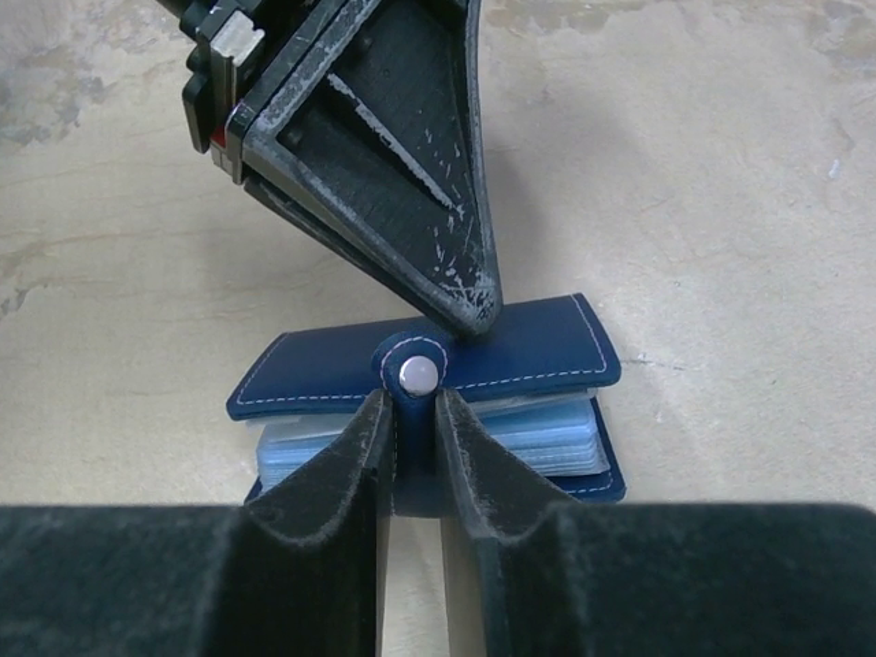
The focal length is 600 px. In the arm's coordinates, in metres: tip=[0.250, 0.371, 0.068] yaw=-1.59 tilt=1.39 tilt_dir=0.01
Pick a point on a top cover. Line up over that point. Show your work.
Top cover: at (538, 336)
Where the gripper would land: (412, 399)
Gap right in the picture: about 0.035 m
Gap up in the picture: about 0.026 m
Picture right, in the arm's axes = (cos(yaw), sin(yaw)) = (cos(-1.59), sin(-1.59)) = (-0.019, -1.000)
Picture up, in the arm's axes = (-sin(yaw), cos(yaw)) = (1.000, -0.019)
Move = gap right * picture right + gap up * picture up = 0.035 * (-0.019, -1.000) + 0.026 * (1.000, -0.019) = (0.025, -0.035) m
New position = tip + move = (0.250, 0.371) + (0.025, -0.035) = (0.275, 0.336) m
Length of the move = sqrt(0.025^2 + (-0.035)^2) = 0.043 m
Lined up already (within 0.02 m)? 0.043 >= 0.02, so no
